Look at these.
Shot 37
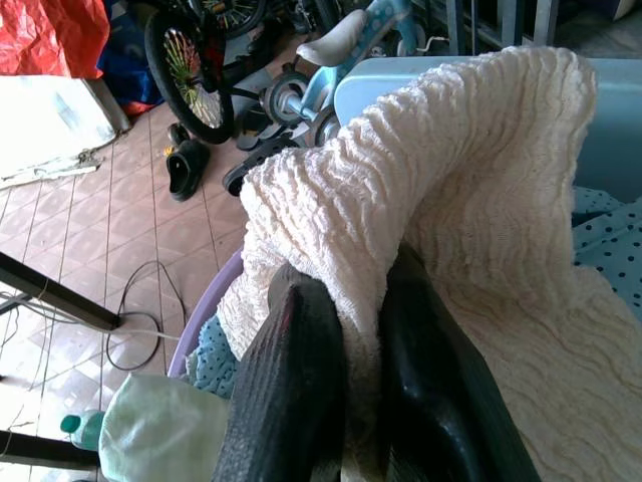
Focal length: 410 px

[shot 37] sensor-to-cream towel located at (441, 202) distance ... 9.4cm
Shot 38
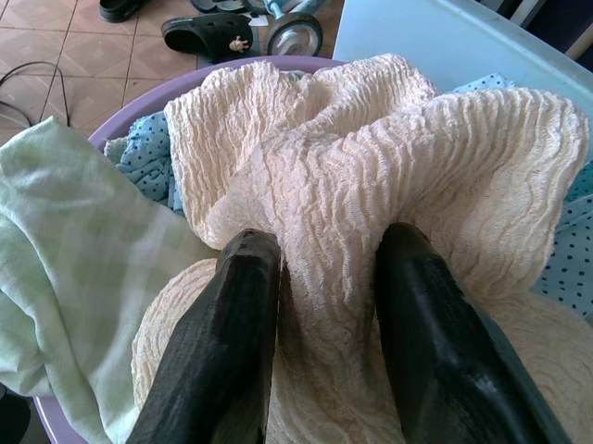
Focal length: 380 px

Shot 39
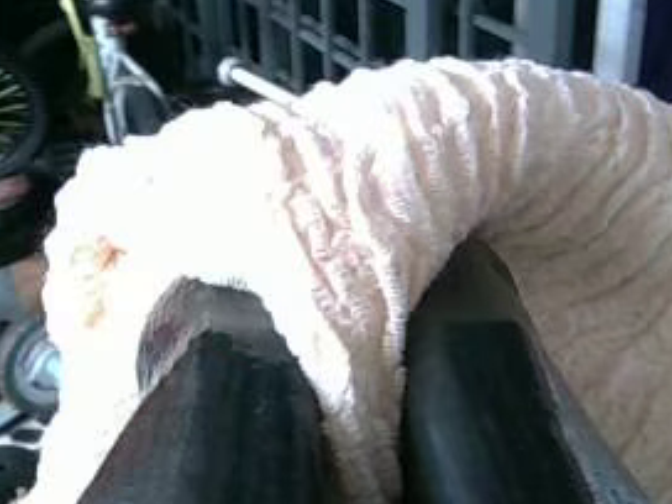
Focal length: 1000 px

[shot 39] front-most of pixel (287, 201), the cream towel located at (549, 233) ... pixel (287, 201)
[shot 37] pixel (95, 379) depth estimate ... 105.9cm
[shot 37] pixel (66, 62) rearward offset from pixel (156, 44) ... 38.5cm
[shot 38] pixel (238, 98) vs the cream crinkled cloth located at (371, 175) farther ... pixel (238, 98)
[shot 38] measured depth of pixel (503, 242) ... 9.8cm
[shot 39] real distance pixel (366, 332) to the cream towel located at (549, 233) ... 3.7cm
